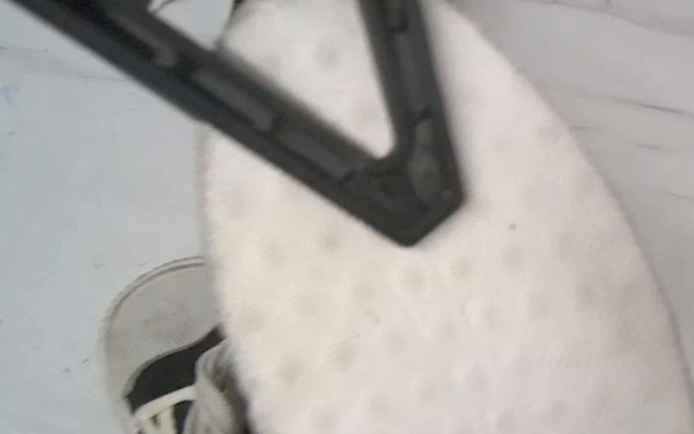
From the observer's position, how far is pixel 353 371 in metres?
0.107

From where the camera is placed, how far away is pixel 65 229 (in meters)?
0.369

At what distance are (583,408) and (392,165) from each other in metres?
0.055

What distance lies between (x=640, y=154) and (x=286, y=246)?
0.324 meters

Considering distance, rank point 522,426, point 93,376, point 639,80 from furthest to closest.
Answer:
point 639,80 > point 93,376 > point 522,426

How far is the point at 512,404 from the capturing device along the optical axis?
104mm

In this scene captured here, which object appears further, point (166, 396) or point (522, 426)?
point (166, 396)

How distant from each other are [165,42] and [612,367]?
0.091 m

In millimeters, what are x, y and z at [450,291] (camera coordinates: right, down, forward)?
(20, 13, 110)

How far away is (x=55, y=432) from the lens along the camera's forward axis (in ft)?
0.983

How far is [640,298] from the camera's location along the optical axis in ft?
0.365

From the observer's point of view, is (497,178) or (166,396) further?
(166,396)

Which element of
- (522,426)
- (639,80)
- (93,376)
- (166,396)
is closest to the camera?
(522,426)

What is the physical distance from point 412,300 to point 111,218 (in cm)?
29.5

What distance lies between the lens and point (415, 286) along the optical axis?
11.0 cm

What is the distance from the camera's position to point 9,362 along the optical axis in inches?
12.75

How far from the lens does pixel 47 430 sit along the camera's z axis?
30.1 cm

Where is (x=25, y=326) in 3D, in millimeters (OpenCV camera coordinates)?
(-154, 53, 334)

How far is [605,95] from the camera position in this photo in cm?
39.5

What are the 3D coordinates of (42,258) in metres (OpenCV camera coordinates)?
(-0.154, 0.023, 0.358)

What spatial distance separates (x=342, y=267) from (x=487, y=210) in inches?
1.16
